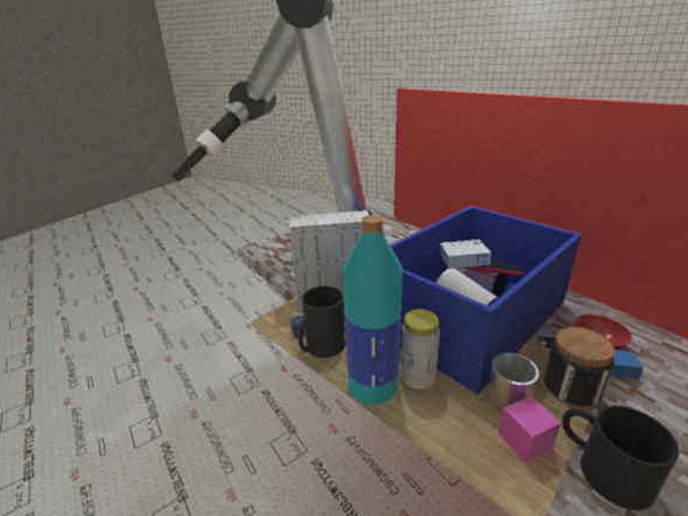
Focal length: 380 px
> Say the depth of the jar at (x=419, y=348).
Roughly 613 mm.
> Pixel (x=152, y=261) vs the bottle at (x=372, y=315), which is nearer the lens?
The bottle at (x=372, y=315).
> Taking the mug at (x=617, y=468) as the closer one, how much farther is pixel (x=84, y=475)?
Roughly 834 mm.
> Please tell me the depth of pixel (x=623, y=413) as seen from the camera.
Roughly 510 mm.
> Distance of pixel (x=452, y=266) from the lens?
Roughly 793 mm.
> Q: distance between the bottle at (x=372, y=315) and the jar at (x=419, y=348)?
Roughly 117 mm.
